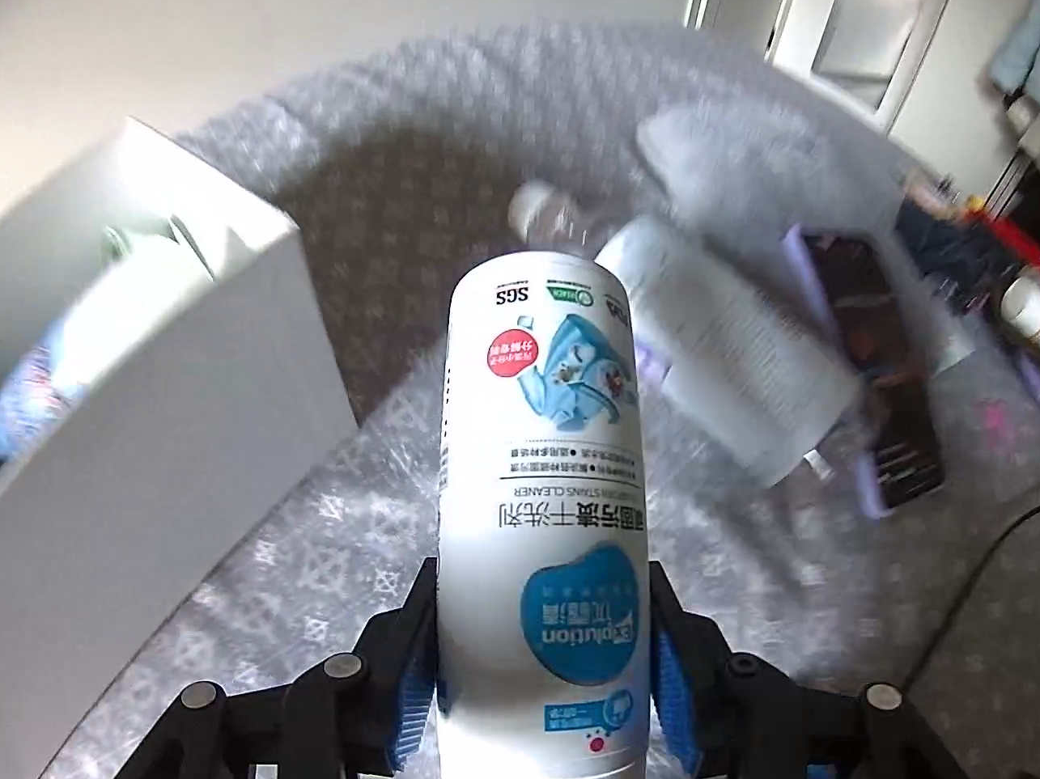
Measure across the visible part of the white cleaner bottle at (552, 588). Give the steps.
Physical span ≈ 4.5 cm
Endpoints: (438, 588), (647, 588)
Span in pixels = 647 − 438 = 209 px
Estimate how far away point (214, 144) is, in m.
0.31
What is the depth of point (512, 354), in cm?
10.7
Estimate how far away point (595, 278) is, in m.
0.12
